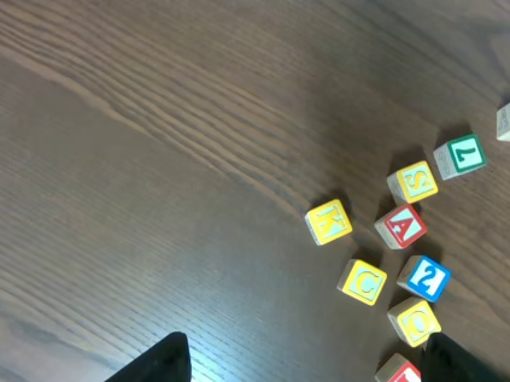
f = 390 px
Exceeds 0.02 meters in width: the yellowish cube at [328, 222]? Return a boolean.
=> True
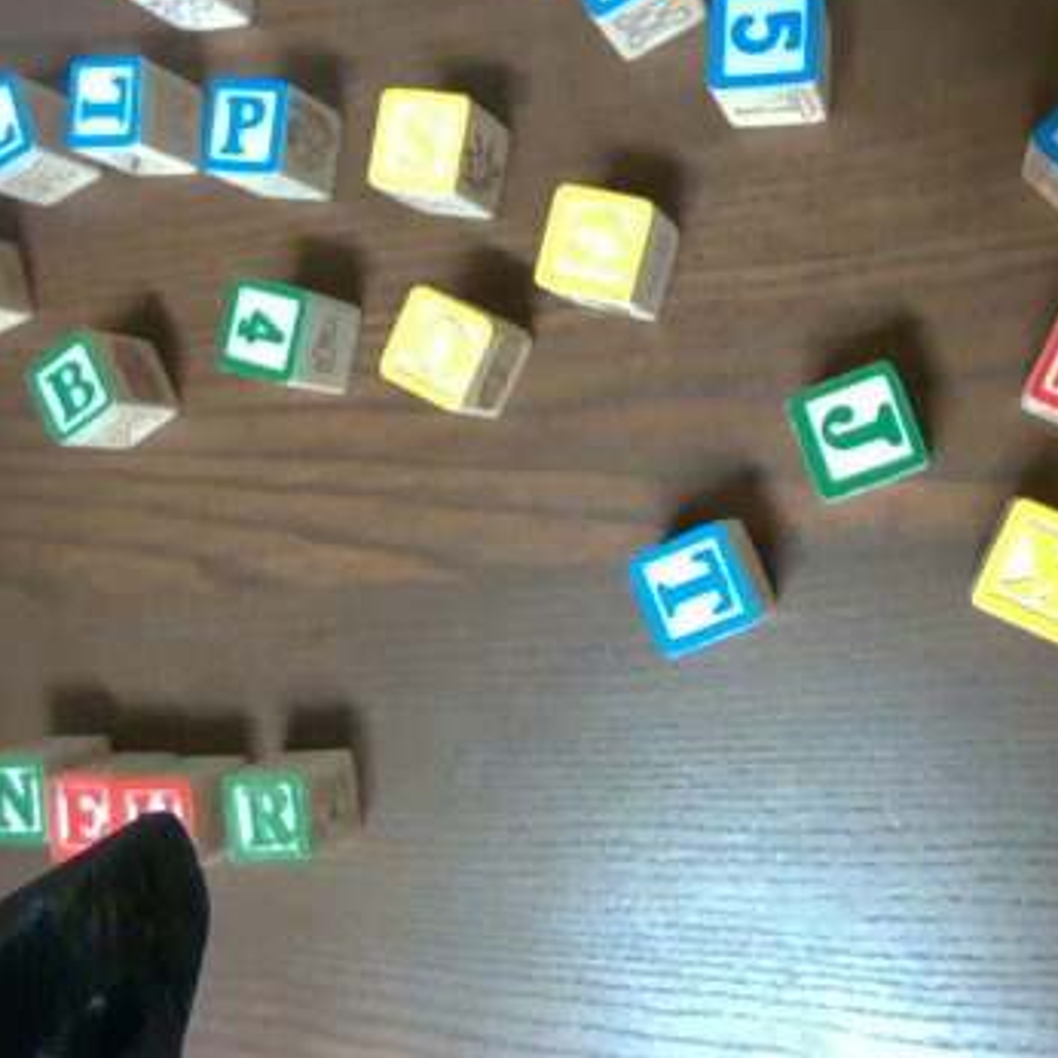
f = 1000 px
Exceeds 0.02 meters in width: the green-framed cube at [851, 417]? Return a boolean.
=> True
